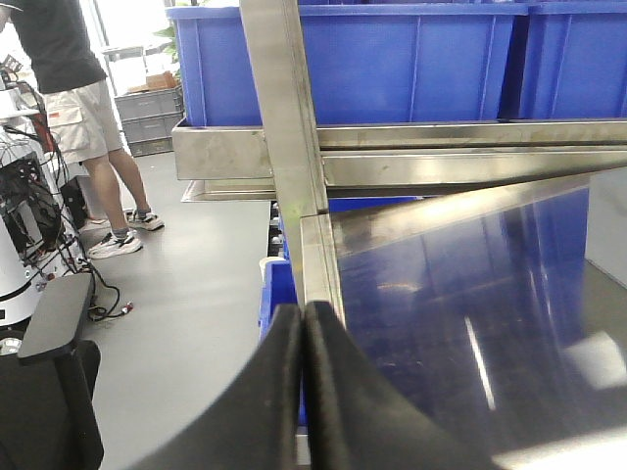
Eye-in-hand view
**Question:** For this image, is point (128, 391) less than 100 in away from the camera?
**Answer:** yes

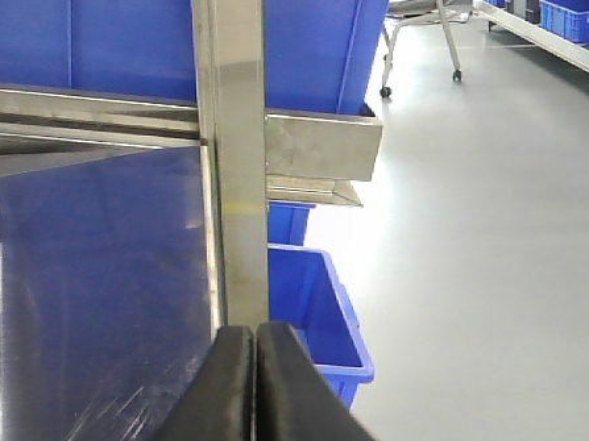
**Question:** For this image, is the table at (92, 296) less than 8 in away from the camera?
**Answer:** no

